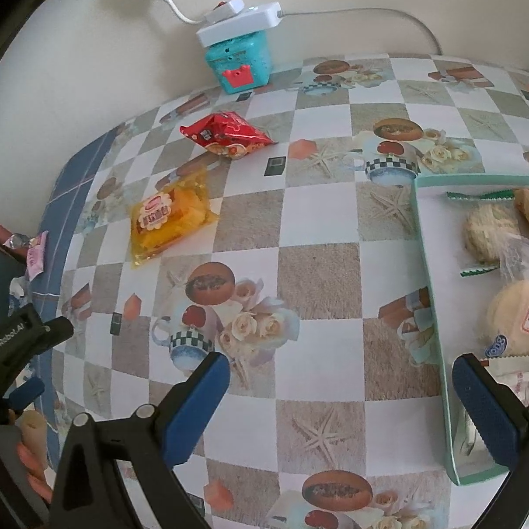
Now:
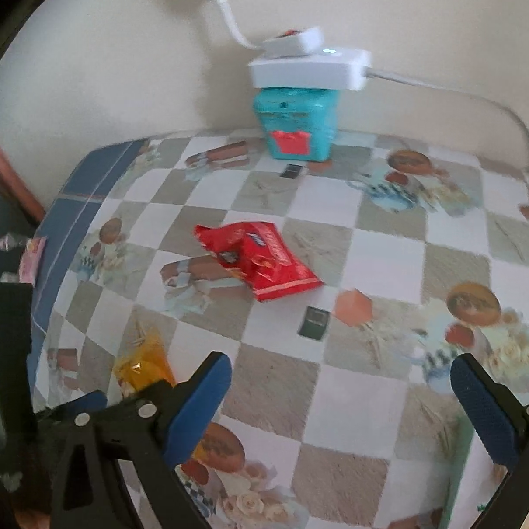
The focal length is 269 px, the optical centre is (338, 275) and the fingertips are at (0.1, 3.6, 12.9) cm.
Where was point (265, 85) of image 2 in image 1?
[211, 43]
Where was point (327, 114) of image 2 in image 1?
[260, 49]
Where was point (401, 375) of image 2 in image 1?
[346, 179]
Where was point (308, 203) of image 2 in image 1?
[259, 108]
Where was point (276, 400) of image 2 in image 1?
[254, 223]
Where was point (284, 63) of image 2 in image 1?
[221, 24]
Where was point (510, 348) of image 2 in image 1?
[439, 151]
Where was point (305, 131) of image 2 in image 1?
[247, 64]
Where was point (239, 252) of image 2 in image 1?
[212, 128]
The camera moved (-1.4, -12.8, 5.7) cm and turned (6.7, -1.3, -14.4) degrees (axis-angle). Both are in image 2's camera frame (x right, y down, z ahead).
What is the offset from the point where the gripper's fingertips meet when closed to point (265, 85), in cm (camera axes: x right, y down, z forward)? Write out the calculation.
Same point in image 1: (211, 43)
Lens distortion: too large to triangulate
Depth by eye ≈ 21.0 cm
Right of the camera ≈ -7.3 cm
Down from the camera ≈ -18.8 cm
Offset = (right, down, depth) - fingertips = (-7.3, -18.8, 21.0) - (0.1, 3.6, 12.9) = (-7.4, -22.4, 8.1) cm
Would the fingertips close on that exact spot? no
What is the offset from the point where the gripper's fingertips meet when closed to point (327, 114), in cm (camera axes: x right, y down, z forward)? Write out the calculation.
Same point in image 1: (260, 49)
Lens distortion: too large to triangulate
Depth by eye ≈ 23.2 cm
Right of the camera ≈ -1.1 cm
Down from the camera ≈ -15.9 cm
Offset = (right, down, depth) - fingertips = (-1.1, -15.9, 23.2) - (0.1, 3.6, 12.9) = (-1.2, -19.5, 10.3) cm
Would the fingertips close on that exact spot? no
